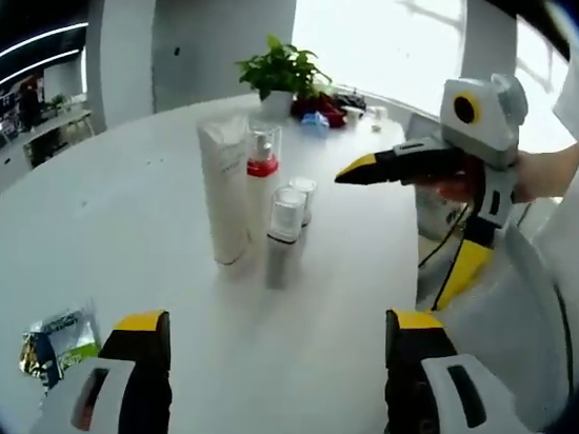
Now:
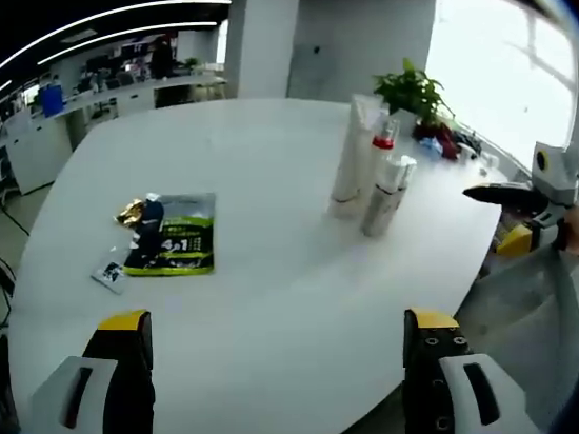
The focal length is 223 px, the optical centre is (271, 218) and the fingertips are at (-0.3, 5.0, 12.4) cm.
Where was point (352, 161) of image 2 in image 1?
[226, 215]
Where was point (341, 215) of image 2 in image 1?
[237, 274]
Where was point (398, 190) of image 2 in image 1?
[302, 229]
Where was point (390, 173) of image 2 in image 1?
[284, 216]
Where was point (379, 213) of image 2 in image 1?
[284, 264]
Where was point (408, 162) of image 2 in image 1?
[306, 191]
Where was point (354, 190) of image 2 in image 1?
[241, 242]
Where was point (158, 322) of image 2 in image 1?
out of view
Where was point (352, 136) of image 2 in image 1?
[215, 183]
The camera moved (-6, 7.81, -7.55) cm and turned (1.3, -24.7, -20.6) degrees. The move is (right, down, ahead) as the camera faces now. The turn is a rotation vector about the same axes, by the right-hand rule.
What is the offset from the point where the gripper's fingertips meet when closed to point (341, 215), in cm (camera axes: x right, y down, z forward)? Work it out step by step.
Match in image 1: (237, 274)
Lens distortion: small
With the camera's turn undone = (237, 274) rotated by (-1.3, 24.7, 20.6) degrees = (314, 282)
Shift in y = 282 - 215 = 67 px
Pixels from centre = 282 - 218 = 64 px
Depth = (focal length × move down - pixels from centre × move ahead) / shift = (223 × 7.81 - 64 × (-7.55)) / 67 = (1741.63 - (-483.2)) / 67 = 2224.83 / 67 = 33.2 cm
Right of the camera ≈ 10.8 cm
Down from the camera ≈ -0.4 cm
From the fingertips = (right, down, depth) - fingertips = (10.8, -0.4, 33.2) - (-0.3, 5.0, 12.4) = (11.1, -5.4, 20.8) cm
Between the fingers? no
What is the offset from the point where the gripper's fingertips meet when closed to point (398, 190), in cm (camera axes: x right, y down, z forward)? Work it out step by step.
Match in image 1: (302, 229)
Lens distortion: significant, but it mostly cancels in the depth
With the camera's turn undone = (302, 229) rotated by (-1.3, 24.7, 20.6) degrees = (403, 268)
Shift in y = 268 - 190 = 78 px
Pixels from centre = 268 - 218 = 50 px
Depth = (focal length × move down - pixels from centre × move ahead) / shift = (223 × 7.81 - 50 × (-7.55)) / 78 = (1741.63 - (-377.5)) / 78 = 2119.13 / 78 = 27.2 cm
Right of the camera ≈ 17.6 cm
Down from the camera ≈ -3.9 cm
From the fingertips = (right, down, depth) - fingertips = (17.6, -3.9, 27.2) - (-0.3, 5.0, 12.4) = (17.9, -8.9, 14.8) cm
Between the fingers? no
